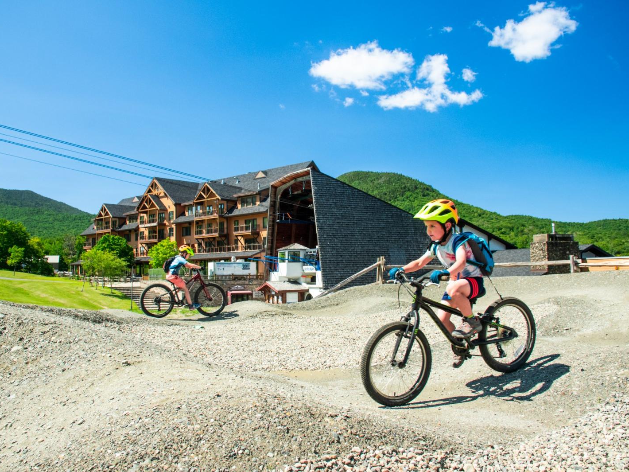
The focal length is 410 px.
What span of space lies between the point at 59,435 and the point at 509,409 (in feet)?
14.3

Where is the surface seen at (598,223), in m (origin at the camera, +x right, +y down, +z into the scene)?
(39.86, -1.79, 59.52)

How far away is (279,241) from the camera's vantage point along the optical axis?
31144 millimetres

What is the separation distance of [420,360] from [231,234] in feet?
175

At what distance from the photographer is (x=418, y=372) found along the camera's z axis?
485cm

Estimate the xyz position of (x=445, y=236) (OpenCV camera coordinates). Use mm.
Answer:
(1600, 12, 5110)

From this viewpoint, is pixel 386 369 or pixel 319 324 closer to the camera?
pixel 386 369

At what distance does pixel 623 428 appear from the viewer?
3.70 metres

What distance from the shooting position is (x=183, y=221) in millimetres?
61631

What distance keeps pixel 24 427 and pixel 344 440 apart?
3.02 meters

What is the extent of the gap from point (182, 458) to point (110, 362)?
2.78 m

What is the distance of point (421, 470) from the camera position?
288 cm

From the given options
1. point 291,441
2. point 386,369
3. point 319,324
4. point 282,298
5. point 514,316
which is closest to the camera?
point 291,441

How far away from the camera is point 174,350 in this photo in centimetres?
732

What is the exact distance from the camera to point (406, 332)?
4699 mm

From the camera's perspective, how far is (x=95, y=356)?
208 inches

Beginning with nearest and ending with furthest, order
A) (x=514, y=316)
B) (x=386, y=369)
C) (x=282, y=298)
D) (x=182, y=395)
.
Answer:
(x=182, y=395) → (x=386, y=369) → (x=514, y=316) → (x=282, y=298)

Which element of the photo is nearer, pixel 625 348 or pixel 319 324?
pixel 625 348

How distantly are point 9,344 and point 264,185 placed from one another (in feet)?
176

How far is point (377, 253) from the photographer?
2433 cm

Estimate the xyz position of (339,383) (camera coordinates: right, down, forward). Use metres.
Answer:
(0.36, 2.19, 6.14)

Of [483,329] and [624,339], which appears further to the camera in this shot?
[624,339]

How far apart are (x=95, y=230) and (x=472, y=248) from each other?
82.2 meters
